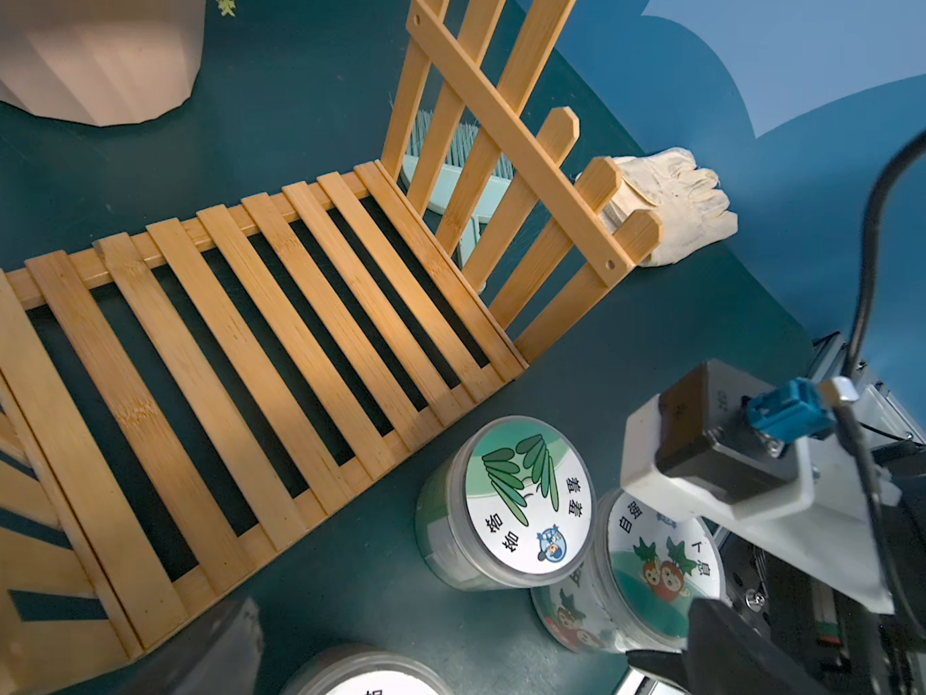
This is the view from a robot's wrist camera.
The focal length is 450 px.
Operator: tcp to the leaf-lid jar at (525, 508) along the approach axis, how far
(Unit: mm) No need to be exact. Leave out the unit.
Robot: 110
Operator: tcp to the container at (661, 567) along the approach axis, how far
(Unit: mm) No need to be exact. Leave out the unit.
Robot: 102
Operator: Is the tool tip left of the container at (661, 567)? (yes/no)
Robot: yes
Operator: Left of the end effector or right of it, where's the leaf-lid jar at (525, 508)?
Robot: right
